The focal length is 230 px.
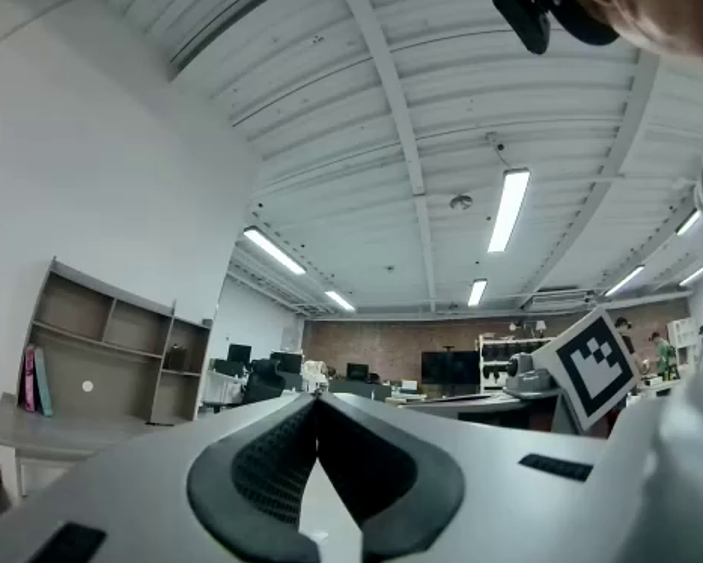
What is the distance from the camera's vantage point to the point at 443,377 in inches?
187.61

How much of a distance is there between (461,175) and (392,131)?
83.5cm

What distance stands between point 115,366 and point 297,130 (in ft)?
6.769

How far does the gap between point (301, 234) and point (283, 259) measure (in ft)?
1.587

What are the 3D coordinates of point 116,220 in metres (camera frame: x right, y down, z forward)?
(-1.135, -0.315, 0.744)

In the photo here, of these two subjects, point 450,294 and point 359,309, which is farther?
point 359,309

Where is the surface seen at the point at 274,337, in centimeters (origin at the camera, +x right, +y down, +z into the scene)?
(-187.2, 140.9, 528.9)

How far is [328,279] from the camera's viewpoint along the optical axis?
4550 mm

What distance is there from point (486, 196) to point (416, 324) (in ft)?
12.255

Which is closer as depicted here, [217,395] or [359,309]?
[217,395]

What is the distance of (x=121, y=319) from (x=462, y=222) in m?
3.275

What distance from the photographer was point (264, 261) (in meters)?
3.799

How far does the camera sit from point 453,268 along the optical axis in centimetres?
379.1

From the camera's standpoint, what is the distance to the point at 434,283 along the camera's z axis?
14.035 ft

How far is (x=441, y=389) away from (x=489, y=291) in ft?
7.613

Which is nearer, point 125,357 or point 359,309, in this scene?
point 125,357

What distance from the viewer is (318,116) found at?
1.561 metres

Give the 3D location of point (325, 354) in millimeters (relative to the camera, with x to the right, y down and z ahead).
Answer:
(-629, 1885, 5656)

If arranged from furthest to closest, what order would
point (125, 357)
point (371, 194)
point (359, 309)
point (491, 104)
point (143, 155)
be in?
1. point (359, 309)
2. point (371, 194)
3. point (491, 104)
4. point (143, 155)
5. point (125, 357)

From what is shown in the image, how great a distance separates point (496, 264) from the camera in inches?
140.06

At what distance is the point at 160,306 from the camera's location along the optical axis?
95.7 centimetres

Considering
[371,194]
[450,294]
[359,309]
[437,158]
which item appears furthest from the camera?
[359,309]

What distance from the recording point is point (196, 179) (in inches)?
47.93
